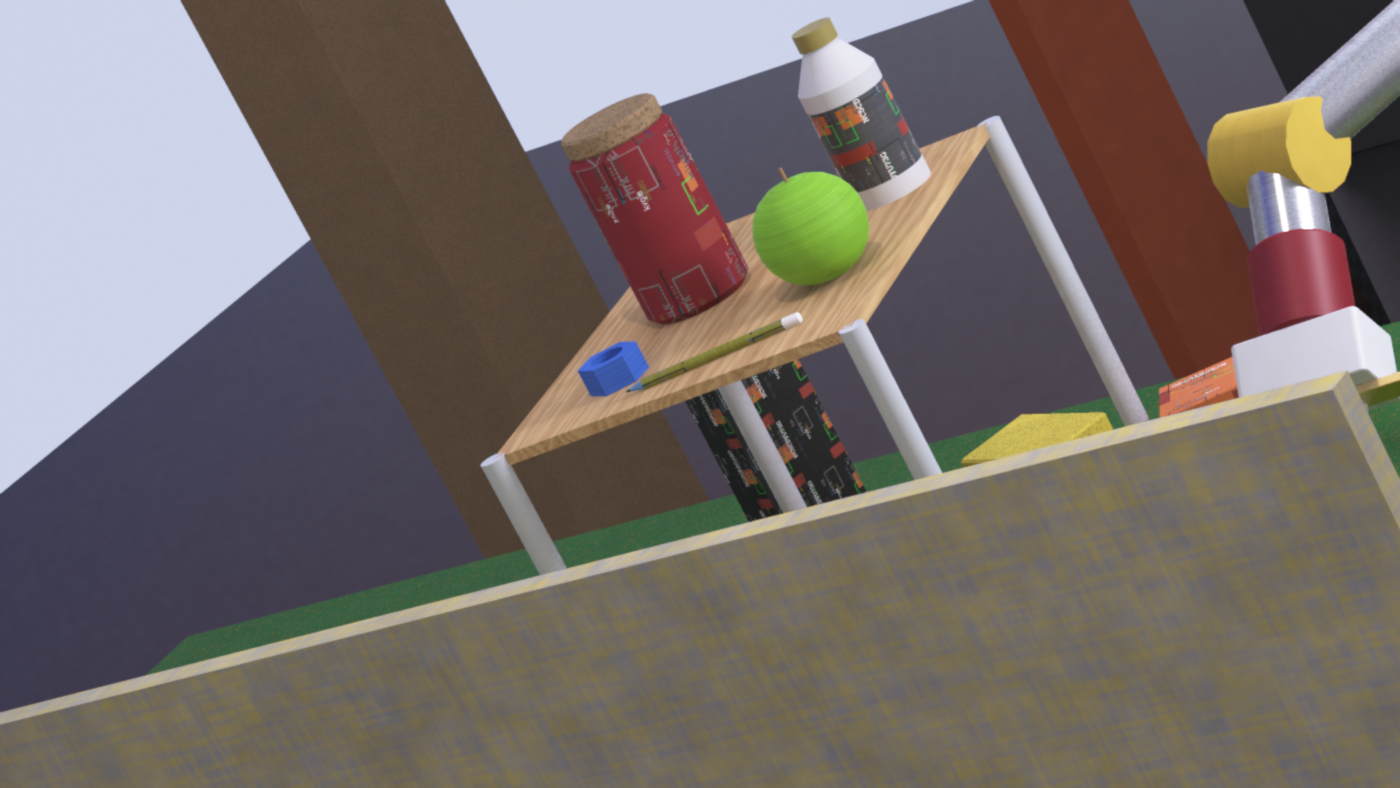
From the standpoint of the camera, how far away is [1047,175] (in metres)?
6.87

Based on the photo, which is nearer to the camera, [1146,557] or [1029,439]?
[1146,557]

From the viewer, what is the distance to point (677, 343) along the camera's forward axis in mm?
2959

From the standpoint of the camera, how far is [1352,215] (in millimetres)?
5924

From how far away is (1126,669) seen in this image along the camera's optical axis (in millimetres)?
2255

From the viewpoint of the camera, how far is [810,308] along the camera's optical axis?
287.8 centimetres

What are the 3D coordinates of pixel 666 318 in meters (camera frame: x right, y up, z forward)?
(-0.023, 0.052, 3.006)

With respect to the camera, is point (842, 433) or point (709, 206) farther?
point (842, 433)

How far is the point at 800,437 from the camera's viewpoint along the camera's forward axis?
3.38m

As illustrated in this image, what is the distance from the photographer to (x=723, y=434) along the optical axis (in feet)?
10.98

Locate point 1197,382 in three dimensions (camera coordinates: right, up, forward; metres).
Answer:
(0.362, 0.008, 3.154)

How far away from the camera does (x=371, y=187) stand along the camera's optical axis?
5410 mm

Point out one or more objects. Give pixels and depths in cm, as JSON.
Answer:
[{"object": "jar", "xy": [654, 209], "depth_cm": 297.5}, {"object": "nut", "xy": [613, 369], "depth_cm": 291.6}]

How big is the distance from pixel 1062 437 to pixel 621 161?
1.605 feet

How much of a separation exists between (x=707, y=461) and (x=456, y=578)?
248.7 centimetres

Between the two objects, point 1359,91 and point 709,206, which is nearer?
point 1359,91

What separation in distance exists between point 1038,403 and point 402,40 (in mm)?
1019

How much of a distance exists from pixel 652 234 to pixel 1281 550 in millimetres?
893
